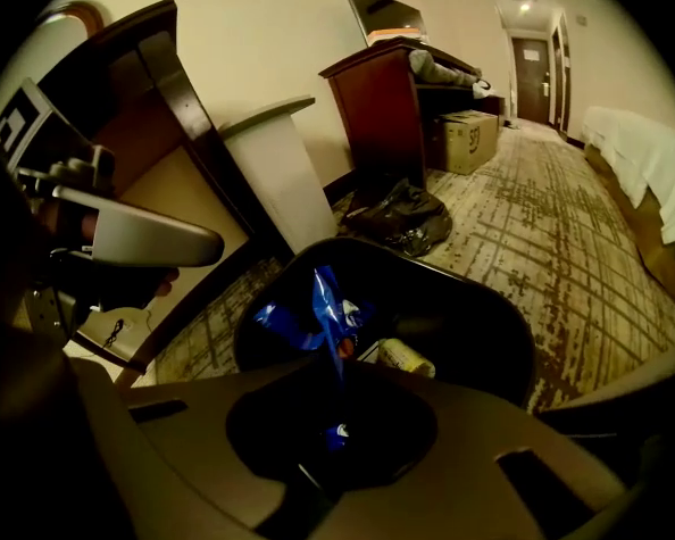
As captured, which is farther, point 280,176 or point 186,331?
point 186,331

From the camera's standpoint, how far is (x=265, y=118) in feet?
1.142

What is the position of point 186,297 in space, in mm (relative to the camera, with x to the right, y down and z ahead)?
(-726, 136, 665)

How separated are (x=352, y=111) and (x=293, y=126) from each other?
1.393 ft

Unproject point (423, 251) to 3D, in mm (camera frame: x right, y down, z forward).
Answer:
(283, -59, 529)

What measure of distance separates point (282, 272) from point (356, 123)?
2.856 ft

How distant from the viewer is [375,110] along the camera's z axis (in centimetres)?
56.8

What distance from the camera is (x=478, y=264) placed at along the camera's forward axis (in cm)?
45.2

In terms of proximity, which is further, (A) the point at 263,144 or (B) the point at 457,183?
(B) the point at 457,183

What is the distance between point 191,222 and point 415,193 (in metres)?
0.881

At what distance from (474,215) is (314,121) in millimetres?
849

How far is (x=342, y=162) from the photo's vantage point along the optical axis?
88.8cm

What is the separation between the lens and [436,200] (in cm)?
54.0

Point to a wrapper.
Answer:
(318,314)

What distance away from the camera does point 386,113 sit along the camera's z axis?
21.56 inches

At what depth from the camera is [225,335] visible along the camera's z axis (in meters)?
0.590

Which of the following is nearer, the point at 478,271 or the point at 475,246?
the point at 478,271

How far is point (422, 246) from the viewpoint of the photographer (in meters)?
0.522
